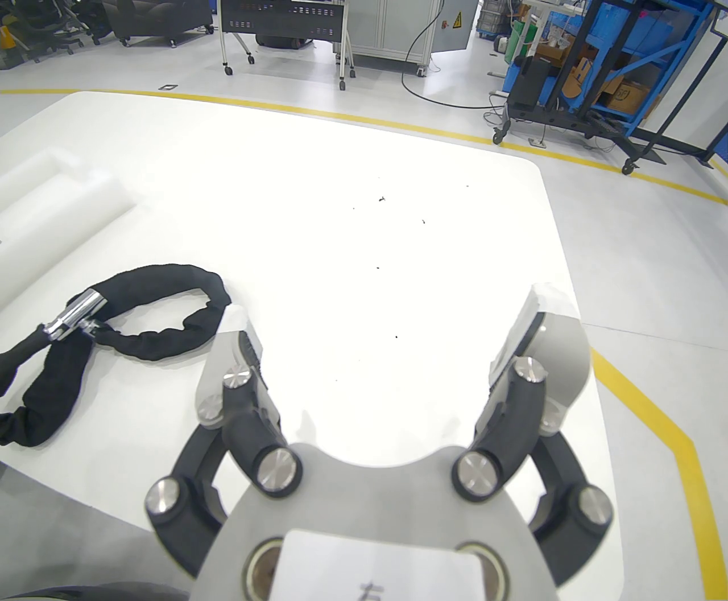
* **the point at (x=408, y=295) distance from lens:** 0.30 m
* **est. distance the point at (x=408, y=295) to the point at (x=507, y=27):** 5.52 m
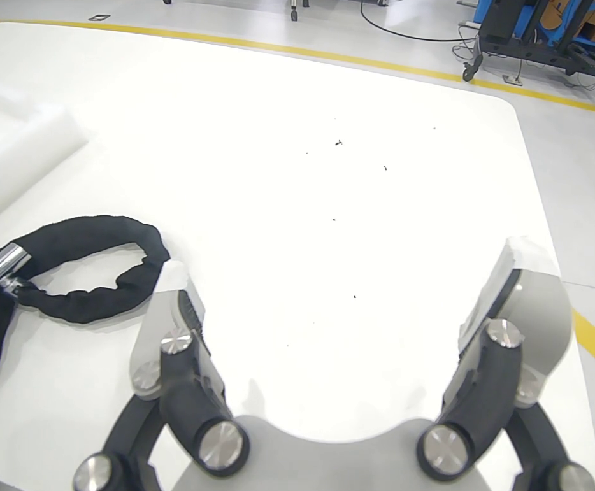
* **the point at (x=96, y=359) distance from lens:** 0.24 m
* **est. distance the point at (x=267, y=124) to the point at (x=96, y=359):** 0.32 m
